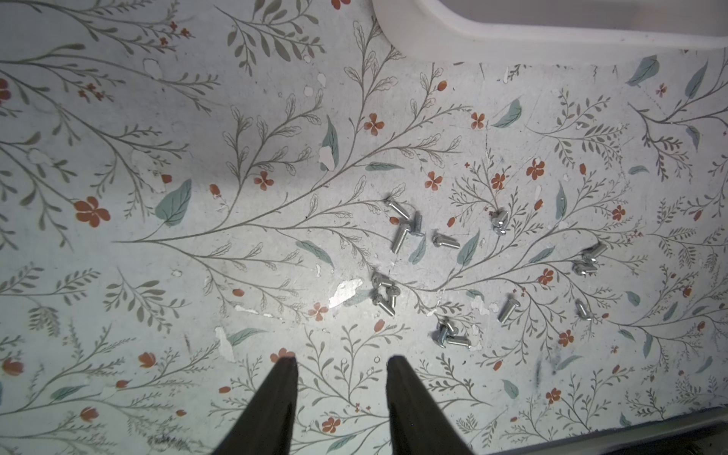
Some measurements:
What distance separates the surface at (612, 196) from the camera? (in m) 0.227 m.
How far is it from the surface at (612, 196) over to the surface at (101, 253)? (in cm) 40.3 cm.
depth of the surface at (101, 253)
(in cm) 16.7 cm.
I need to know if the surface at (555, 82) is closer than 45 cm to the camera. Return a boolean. True
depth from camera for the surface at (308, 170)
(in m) 0.180 m.
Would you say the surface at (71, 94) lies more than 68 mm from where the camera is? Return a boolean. True
